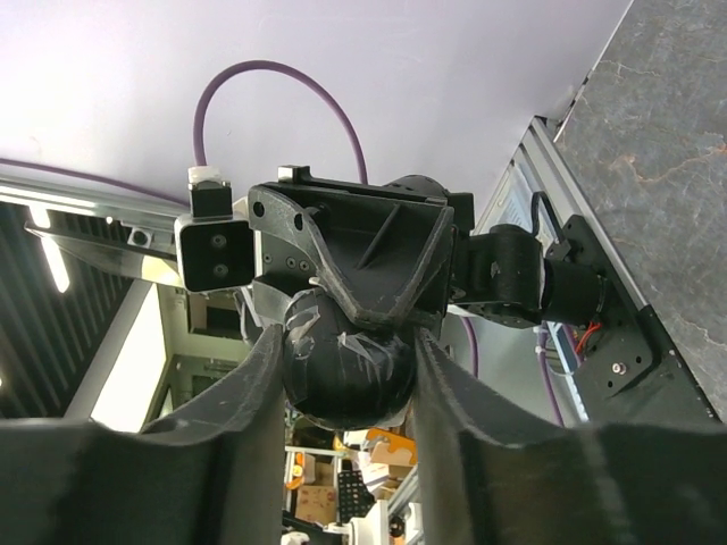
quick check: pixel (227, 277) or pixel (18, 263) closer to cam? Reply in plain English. Between pixel (227, 277) and pixel (18, 263), the one closer to the camera is pixel (227, 277).
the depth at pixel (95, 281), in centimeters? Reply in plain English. The depth at pixel (95, 281) is 389.2cm.
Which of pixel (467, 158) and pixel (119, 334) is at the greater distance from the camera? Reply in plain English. Comparing how far pixel (467, 158) and pixel (119, 334) are from the camera, the farther is pixel (119, 334).
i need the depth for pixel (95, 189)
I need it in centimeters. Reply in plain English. The z-distance from the camera to pixel (95, 189) is 72.1cm.
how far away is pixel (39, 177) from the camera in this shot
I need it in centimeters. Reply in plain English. The camera is separated from pixel (39, 177) by 70.6cm.
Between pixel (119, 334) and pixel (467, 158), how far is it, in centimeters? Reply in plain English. A string stretched from pixel (467, 158) to pixel (119, 334) would measure 419.8cm.
